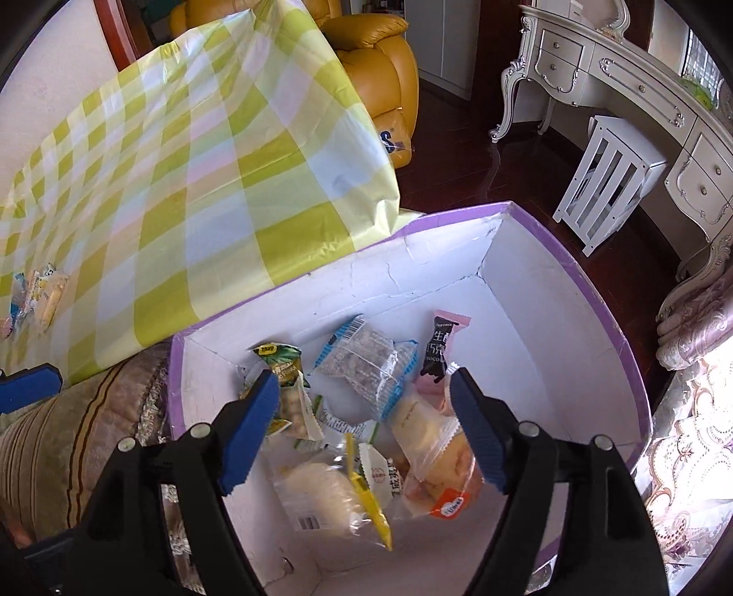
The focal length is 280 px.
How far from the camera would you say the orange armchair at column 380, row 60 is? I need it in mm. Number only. 692
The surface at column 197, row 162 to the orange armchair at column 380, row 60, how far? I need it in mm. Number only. 842
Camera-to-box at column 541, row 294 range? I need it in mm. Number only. 222
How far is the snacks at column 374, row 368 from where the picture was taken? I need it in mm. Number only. 232
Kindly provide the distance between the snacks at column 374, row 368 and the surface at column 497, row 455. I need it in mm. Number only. 169
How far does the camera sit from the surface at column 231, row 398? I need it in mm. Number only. 230
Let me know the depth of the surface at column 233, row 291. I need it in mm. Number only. 163
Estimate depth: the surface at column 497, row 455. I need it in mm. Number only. 66
